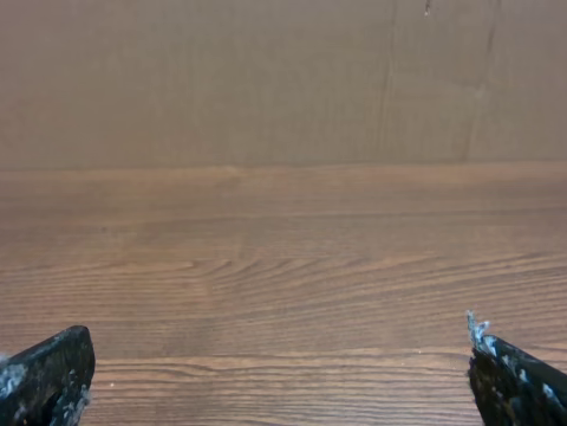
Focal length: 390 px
Distance from the surface at (148, 374) to the surface at (285, 173)? No need to be exact. Answer in a sentence.
The direct distance between the surface at (285, 173) and the surface at (148, 374) works out to 37 cm.
farther from camera: the surface at (493, 110) or the surface at (148, 374)? Answer in a sentence.
Depth comparison of the surface at (493, 110) and the surface at (148, 374): the farther is the surface at (493, 110).
Estimate how far from the lens the surface at (564, 277) is. No need to be exact. Answer in a sentence.
Along the camera's viewing axis, the surface at (564, 277) is 37 cm out.
What's the range from the camera to the surface at (565, 107)? No need to be exact. Answer in a sentence.
The picture puts the surface at (565, 107) at a depth of 59 cm.
Tell me how far it is between the surface at (493, 110) and the surface at (565, 107). No need to be exact. Answer in a sentence.
The distance from the surface at (493, 110) to the surface at (565, 107) is 11 cm.
Taking depth into account, what's the distance between the surface at (510, 44) and the surface at (564, 277)? No need to be exact. Answer in a sentence.
Between the surface at (510, 44) and the surface at (564, 277), the distance is 35 cm.
In this picture, how far from the camera is the surface at (510, 44)? No need to be exact. Answer in a sentence.
The surface at (510, 44) appears at a camera distance of 54 cm.
